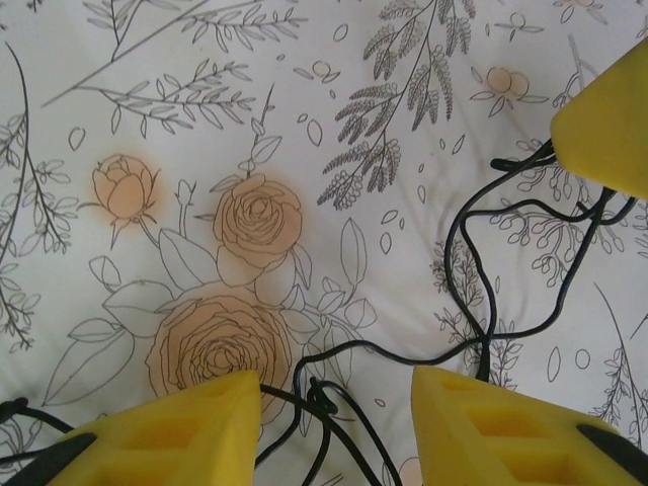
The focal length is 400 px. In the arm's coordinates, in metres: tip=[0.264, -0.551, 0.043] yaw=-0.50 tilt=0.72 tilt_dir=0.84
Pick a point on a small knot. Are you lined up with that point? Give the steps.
Small knot: at (322, 398)
Spot straight below the gripper: (321, 380)
Offset right in the image ≈ 0.001 m
Offset up in the image ≈ -0.005 m
Image right, in the arm's axes = (cos(yaw), sin(yaw)) = (cos(-0.50), sin(-0.50)) = (0.878, -0.479)
Image up, in the arm's axes = (-sin(yaw), cos(yaw)) = (0.479, 0.878)
Move = offset right × image right + offset up × image up = 0.001 × (0.878, -0.479) + (-0.005) × (0.479, 0.878) = (-0.002, -0.005) m
Goal = tip + move = (0.264, -0.551) + (-0.002, -0.005) = (0.262, -0.556) m
Distance to move = √((-0.002)² + (-0.005)²) = 0.005 m
Lined up (within 0.02 m)? 0.005 < 0.02, so yes
